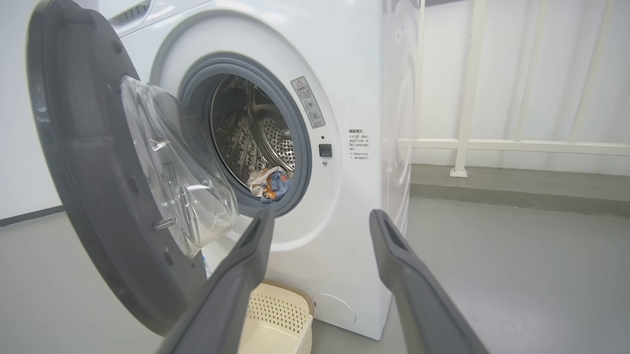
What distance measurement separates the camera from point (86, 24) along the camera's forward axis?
231mm

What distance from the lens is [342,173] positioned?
0.404 metres

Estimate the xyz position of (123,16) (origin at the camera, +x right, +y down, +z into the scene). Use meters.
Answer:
(-0.408, -0.387, 0.496)

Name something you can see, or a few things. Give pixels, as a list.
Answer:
- glass bowl [177, 172]

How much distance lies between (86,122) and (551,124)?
154.2 cm

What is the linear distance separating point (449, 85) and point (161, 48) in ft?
3.981

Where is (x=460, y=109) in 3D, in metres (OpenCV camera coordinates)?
(0.725, -0.429, 1.173)

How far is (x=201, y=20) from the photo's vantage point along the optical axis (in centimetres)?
40.5

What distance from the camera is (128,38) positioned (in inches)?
19.96

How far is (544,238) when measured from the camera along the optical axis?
0.843m

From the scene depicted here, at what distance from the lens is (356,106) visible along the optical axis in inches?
13.60

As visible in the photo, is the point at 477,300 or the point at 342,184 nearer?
the point at 342,184

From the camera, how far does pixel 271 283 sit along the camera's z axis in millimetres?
614

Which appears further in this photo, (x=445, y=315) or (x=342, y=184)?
(x=342, y=184)

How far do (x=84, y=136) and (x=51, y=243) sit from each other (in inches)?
64.42

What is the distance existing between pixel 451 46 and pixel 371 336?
1261mm

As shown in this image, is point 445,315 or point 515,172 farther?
point 515,172

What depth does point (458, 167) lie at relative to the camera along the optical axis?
1.206 m
